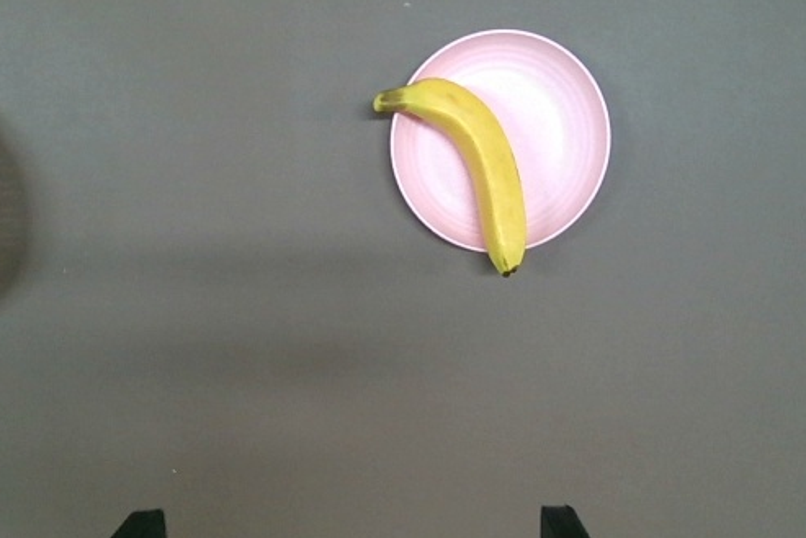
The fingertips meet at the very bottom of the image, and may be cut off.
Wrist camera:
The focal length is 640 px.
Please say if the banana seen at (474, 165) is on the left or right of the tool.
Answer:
right
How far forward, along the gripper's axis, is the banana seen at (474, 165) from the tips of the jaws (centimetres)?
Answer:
40.7cm
